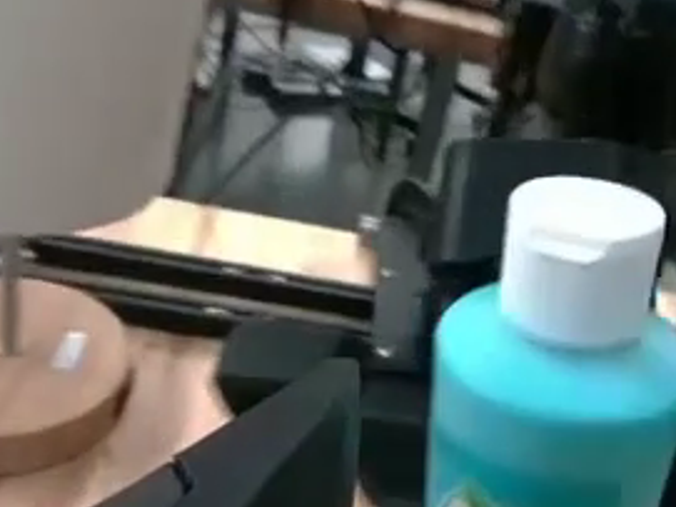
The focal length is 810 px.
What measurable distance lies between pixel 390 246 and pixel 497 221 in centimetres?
52.8

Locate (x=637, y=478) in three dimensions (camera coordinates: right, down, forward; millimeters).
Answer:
(50, 37, 127)

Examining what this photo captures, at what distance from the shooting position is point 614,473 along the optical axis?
126mm

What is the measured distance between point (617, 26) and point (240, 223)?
1.866 ft

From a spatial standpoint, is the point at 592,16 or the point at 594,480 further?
the point at 592,16

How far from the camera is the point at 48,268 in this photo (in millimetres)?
643

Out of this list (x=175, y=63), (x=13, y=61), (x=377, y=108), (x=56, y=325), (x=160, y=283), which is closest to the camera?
(x=13, y=61)

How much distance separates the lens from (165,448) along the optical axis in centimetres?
51.9

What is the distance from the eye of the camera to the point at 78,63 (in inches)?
14.37

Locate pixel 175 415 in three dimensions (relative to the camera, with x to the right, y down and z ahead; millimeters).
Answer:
(-102, 105, 543)

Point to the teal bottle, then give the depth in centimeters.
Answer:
(557, 473), 12.6 centimeters

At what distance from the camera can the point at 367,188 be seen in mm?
2475

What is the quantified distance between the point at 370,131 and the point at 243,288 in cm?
222.1

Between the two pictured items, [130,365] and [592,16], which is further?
[130,365]

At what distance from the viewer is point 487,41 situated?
1563mm

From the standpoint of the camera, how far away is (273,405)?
0.093 meters

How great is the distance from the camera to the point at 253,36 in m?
2.867

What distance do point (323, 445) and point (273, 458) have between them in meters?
0.011
